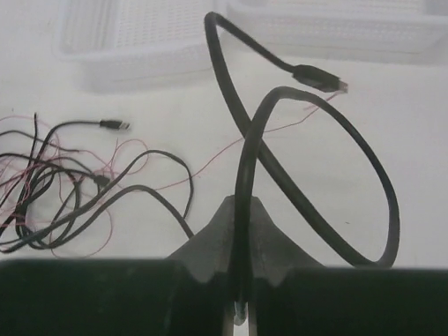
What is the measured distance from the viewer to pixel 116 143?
55.4cm

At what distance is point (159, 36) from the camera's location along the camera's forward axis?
24.67 inches

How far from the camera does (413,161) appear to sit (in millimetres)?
459

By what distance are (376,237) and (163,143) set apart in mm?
333

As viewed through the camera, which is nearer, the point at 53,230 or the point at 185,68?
the point at 53,230

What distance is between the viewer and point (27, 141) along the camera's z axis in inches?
23.09

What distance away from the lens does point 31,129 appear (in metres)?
0.595

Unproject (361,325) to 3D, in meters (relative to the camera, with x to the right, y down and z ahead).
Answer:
(0.012, 0.014, 0.030)

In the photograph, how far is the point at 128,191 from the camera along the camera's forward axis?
51.4cm

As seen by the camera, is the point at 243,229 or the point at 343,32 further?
the point at 343,32

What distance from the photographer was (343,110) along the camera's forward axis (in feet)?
1.671

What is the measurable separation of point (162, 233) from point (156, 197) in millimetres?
54

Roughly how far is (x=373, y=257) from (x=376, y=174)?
0.113 m

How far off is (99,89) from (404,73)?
1.659 feet

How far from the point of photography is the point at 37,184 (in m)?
0.547

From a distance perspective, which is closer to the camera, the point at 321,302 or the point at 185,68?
the point at 321,302

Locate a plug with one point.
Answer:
[319, 78]

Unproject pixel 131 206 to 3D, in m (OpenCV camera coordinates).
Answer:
(-0.133, 0.056, 0.504)
